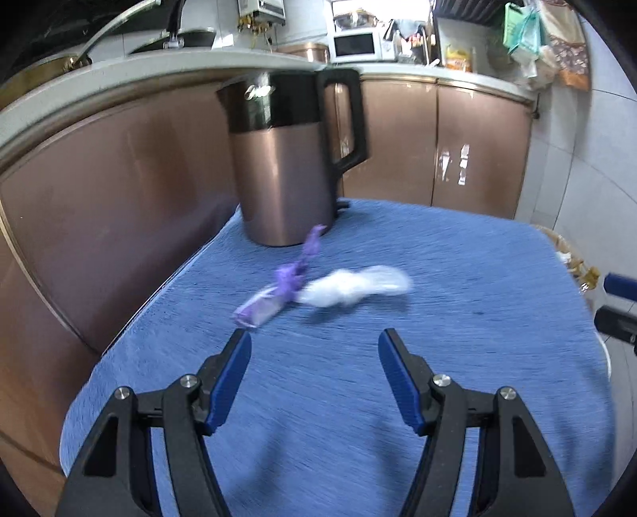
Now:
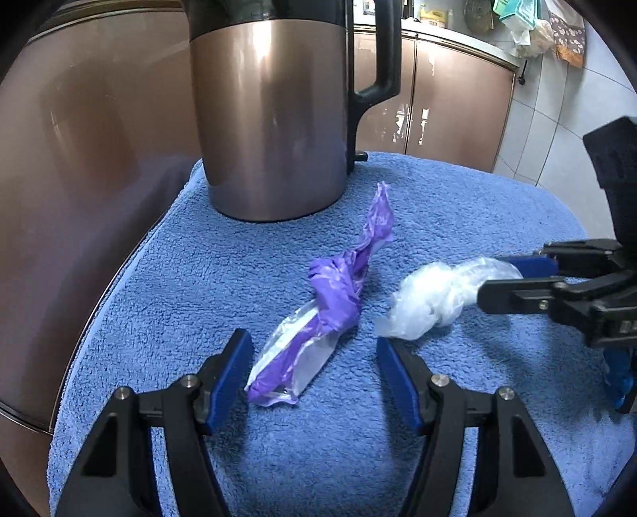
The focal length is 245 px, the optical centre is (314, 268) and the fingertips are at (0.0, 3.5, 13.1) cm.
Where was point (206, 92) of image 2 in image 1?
[240, 166]
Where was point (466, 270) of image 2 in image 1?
[364, 275]
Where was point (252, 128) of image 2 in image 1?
[266, 190]
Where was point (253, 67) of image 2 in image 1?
[264, 155]
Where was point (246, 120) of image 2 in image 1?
[263, 185]
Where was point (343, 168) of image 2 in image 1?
[329, 214]
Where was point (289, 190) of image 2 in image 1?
[289, 228]
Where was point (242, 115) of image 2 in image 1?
[260, 182]
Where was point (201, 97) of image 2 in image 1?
[238, 169]
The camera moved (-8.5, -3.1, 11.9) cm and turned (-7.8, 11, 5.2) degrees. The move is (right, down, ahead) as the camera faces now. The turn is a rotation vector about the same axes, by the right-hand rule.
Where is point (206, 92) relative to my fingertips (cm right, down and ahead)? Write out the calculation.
Same point in image 1: (240, 166)
Lens distortion: too large to triangulate
Depth by eye ≈ 12.9 cm
Right of the camera ≈ -7.8 cm
Down from the camera ≈ -12.7 cm
From the fingertips = (right, down, depth) − fingertips = (-7.8, -12.7, 12.9) − (0.0, 3.5, 13.1) = (-7.8, -16.2, -0.2) cm
Would the fingertips close on that exact spot? no
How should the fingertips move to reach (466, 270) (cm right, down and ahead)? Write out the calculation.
Same point in image 1: (364, 275)
Lens distortion: too large to triangulate
Depth by eye ≈ 12.2 cm
Right of the camera ≈ 8.8 cm
Down from the camera ≈ 0.1 cm
From the fingertips = (right, down, depth) − fingertips = (8.8, 0.1, 12.2) − (0.0, 3.5, 13.1) = (8.8, -3.4, -0.9) cm
Would the fingertips close on that exact spot? no
